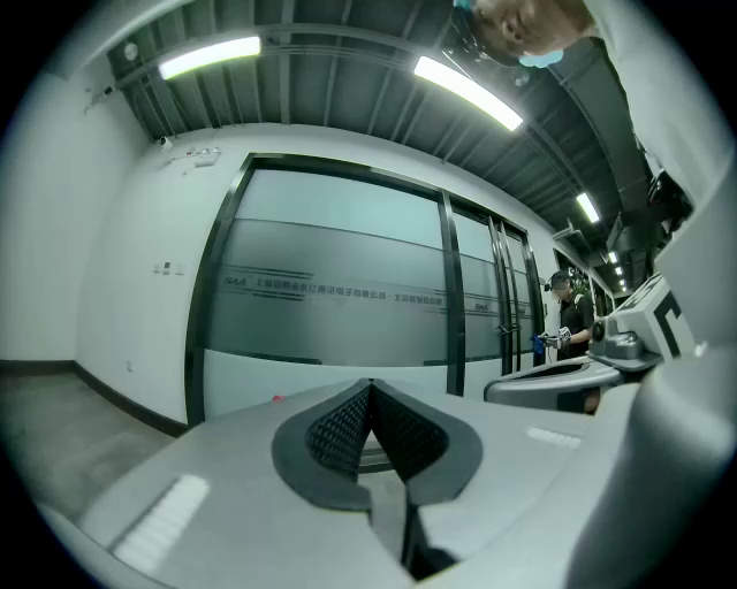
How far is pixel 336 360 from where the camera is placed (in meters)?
1.173

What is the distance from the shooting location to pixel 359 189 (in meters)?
1.535

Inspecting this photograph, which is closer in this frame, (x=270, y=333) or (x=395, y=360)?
(x=270, y=333)

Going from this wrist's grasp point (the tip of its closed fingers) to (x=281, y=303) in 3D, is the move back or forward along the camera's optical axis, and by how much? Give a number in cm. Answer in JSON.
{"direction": "forward", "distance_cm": 105.0}

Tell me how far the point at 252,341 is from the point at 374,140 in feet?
7.980

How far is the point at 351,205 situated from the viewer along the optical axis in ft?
4.830

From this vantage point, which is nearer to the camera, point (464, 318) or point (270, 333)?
point (270, 333)

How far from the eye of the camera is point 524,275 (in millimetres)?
1906

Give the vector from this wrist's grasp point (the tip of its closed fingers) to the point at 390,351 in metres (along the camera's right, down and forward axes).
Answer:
(0.165, 0.394, 1.173)

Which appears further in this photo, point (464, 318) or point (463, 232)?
point (463, 232)

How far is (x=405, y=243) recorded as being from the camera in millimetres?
1522

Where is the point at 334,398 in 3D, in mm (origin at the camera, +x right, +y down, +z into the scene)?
(-18, 55, 81)

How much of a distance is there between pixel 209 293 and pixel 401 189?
78.54 inches

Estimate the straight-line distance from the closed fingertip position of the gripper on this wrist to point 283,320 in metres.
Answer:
1.201

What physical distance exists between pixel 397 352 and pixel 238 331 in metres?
1.179

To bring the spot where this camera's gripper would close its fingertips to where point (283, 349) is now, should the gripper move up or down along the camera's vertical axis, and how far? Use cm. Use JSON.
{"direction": "down", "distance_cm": 33.5}

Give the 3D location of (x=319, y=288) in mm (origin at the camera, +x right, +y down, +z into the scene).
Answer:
(-359, -37, 1251)

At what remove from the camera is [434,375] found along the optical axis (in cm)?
132.0

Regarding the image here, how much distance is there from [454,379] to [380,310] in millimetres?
865

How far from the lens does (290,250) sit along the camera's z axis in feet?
4.120

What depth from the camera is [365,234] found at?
4.727 ft

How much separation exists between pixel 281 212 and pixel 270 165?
2.097 ft

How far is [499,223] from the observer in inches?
75.61

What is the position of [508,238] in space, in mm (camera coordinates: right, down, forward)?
(1938, -756, 1966)

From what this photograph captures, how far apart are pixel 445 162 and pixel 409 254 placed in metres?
1.626
